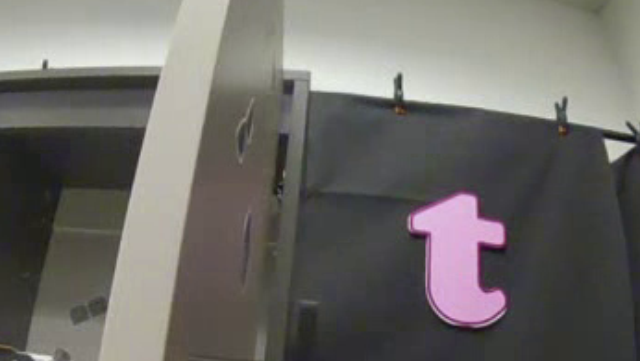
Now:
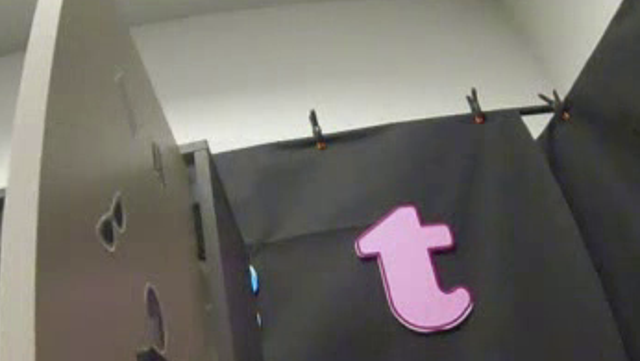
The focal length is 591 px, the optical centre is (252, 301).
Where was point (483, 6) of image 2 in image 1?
[588, 21]
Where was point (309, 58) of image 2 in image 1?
[402, 23]
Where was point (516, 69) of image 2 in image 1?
[607, 91]
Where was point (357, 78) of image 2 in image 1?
[445, 55]
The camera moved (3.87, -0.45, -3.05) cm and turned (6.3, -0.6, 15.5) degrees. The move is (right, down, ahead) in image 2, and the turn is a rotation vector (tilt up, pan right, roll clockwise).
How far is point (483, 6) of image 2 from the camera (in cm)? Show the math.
In image 1: (588, 21)
Lens distortion: too large to triangulate
Depth by eye ≈ 169.1 cm
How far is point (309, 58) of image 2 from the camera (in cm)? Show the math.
In image 1: (402, 23)
Lens distortion: too large to triangulate
Depth by eye ≈ 162.7 cm
